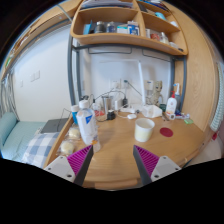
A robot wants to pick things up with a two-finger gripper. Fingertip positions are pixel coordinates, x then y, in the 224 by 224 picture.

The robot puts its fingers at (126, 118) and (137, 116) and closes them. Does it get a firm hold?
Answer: Yes

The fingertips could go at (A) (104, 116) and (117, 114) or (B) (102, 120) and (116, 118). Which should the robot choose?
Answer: A

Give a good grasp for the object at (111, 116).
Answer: [[106, 116], [116, 114]]

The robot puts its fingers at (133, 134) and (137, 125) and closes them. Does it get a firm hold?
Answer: Yes

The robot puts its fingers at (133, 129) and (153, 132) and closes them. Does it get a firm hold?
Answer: Yes

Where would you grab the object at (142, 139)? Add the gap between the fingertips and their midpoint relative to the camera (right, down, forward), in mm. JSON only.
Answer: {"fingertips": [[133, 130], [153, 133]], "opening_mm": 90, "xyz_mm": [133, 88, 352]}

